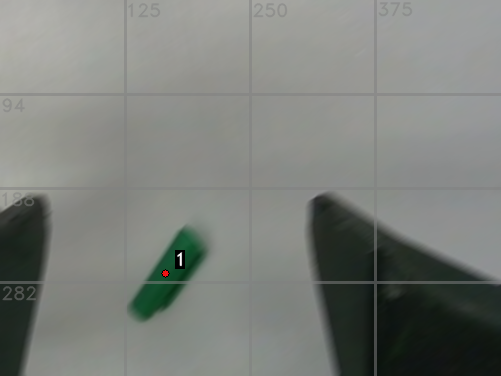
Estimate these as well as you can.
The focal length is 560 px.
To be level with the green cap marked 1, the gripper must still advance 2.4 cm.
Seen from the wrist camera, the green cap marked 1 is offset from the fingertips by 0.5 cm left.
